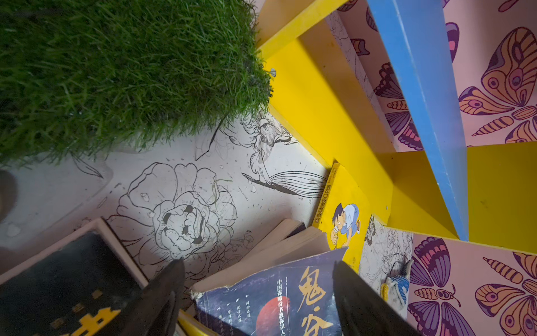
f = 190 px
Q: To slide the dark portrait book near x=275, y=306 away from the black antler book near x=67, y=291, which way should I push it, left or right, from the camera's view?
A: right
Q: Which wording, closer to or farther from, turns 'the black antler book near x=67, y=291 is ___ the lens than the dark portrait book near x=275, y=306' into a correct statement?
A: closer to
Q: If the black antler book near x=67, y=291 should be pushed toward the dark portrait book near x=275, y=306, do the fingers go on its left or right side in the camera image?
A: left
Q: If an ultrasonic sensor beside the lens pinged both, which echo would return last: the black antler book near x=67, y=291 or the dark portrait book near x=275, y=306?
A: the dark portrait book
